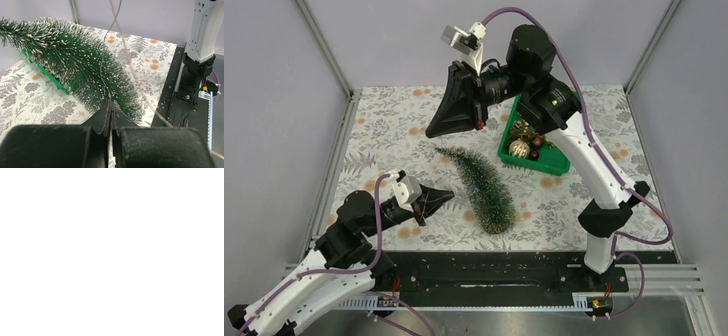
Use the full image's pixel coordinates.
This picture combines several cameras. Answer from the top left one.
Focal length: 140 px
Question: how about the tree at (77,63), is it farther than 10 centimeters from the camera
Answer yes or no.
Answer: Yes.

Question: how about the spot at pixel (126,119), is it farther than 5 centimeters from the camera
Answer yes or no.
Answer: Yes.

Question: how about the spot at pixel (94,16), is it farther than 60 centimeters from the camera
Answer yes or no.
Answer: Yes.

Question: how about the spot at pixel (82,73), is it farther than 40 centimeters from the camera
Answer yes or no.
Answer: No.

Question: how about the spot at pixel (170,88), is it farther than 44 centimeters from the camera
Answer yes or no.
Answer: Yes.

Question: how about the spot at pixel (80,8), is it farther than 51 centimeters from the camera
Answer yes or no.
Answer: Yes.

